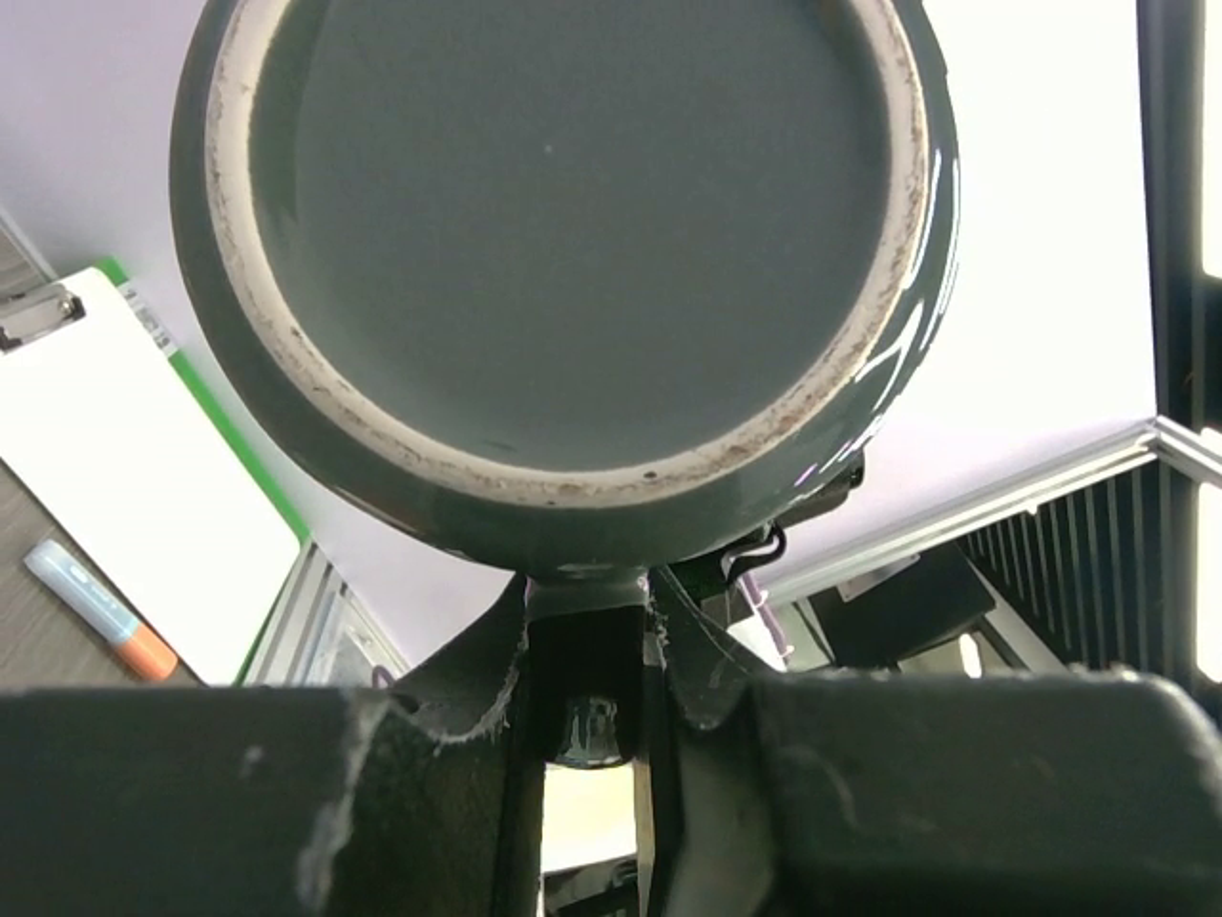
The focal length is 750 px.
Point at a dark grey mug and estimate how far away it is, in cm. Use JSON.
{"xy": [575, 281], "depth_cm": 8.5}
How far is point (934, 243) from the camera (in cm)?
8.7
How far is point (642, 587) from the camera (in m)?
0.106
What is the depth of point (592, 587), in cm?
10.3
